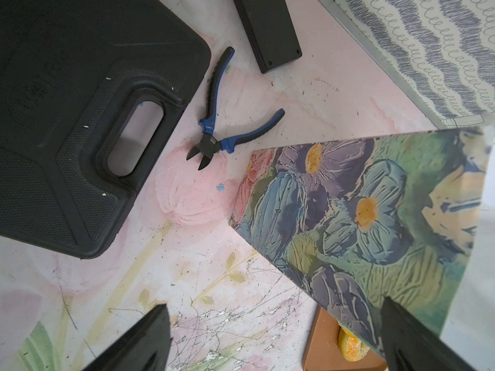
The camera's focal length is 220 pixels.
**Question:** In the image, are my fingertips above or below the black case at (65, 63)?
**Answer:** below

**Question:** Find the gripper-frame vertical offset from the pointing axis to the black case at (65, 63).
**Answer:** up 9.4 centimetres

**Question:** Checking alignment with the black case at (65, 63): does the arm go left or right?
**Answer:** left

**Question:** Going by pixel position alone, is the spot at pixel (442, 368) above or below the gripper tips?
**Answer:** below

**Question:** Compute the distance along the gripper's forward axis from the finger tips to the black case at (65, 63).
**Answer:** approximately 14.1 centimetres

